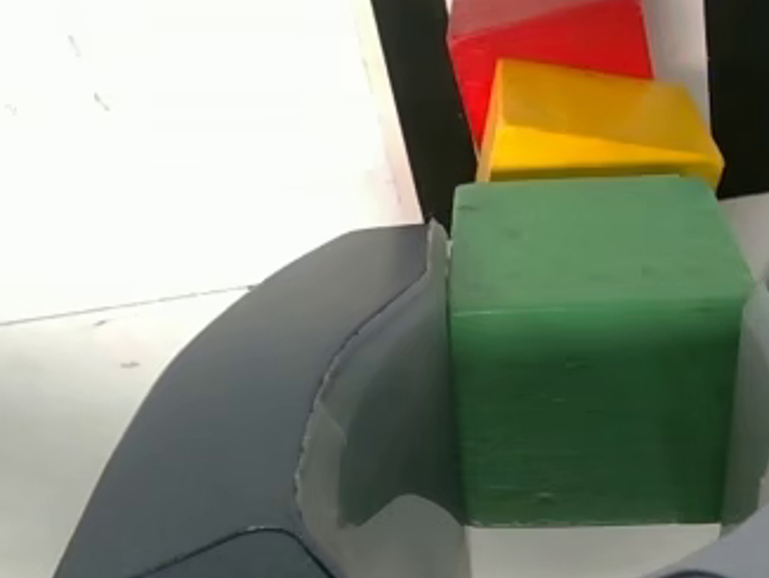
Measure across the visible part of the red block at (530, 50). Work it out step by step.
Physical size: about 3.9 cm
Opposite edges: (456, 71), (643, 20)
Size in the image = sqrt((643 - 456)^2 + (71 - 20)^2) = 194 px
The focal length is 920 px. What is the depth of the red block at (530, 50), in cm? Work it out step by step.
Distance from the camera = focal length * physical size / size in the image = 920 * 3.9 / 194 = 18.5 cm
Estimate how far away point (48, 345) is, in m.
0.29
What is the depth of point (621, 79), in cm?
18.5
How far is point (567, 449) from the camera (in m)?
0.12
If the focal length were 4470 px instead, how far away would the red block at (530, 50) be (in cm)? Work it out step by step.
Distance from the camera = focal length * physical size / size in the image = 4470 * 3.9 / 194 = 89.9 cm
